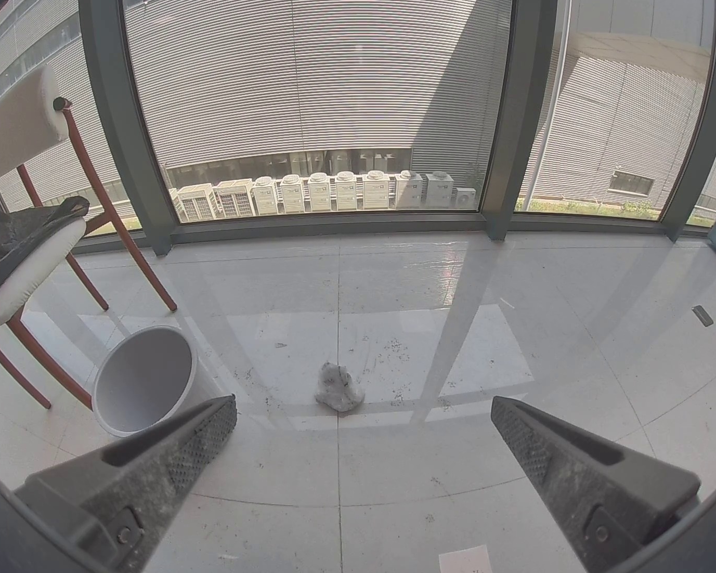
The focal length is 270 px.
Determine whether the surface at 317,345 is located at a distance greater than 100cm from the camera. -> No
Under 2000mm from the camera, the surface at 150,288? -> Yes
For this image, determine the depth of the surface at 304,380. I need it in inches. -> Depth: 25.8in.
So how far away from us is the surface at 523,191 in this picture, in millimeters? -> 1064mm from the camera.
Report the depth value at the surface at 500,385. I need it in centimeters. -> The surface at 500,385 sits about 61.6cm away.
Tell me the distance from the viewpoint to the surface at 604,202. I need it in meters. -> Approximately 1.092m.
